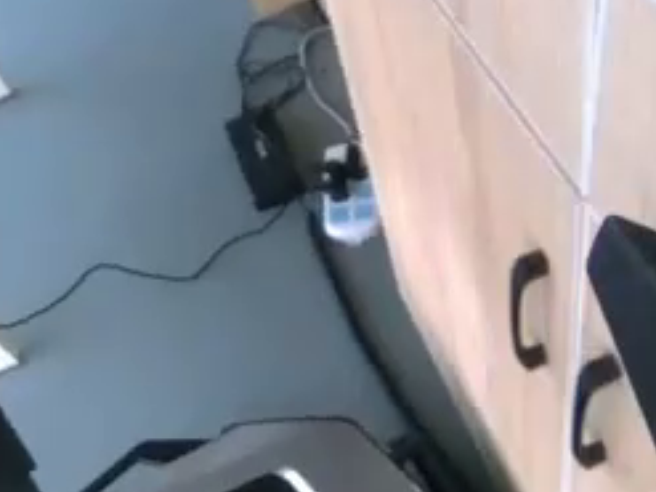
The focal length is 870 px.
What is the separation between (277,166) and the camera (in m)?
1.36

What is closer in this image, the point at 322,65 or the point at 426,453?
the point at 426,453

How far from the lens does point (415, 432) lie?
1090 millimetres

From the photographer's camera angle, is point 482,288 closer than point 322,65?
Yes

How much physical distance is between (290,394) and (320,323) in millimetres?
112

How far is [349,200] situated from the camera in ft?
4.30

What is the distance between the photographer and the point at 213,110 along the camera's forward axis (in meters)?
1.49

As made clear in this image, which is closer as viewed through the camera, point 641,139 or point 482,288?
point 641,139

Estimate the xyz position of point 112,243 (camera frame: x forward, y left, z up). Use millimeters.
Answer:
(1377, 352, 4)

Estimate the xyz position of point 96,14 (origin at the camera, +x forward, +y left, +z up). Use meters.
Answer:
(1.717, 0.469, 0.466)

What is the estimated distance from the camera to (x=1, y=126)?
158.9 cm

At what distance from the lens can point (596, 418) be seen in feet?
1.76

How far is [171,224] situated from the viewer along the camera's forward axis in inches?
54.02

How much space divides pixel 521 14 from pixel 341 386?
84.0cm

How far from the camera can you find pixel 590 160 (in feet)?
1.20

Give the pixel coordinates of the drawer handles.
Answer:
[532,304]

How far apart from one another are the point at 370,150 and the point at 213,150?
53.7 centimetres

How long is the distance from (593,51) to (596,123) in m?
0.04
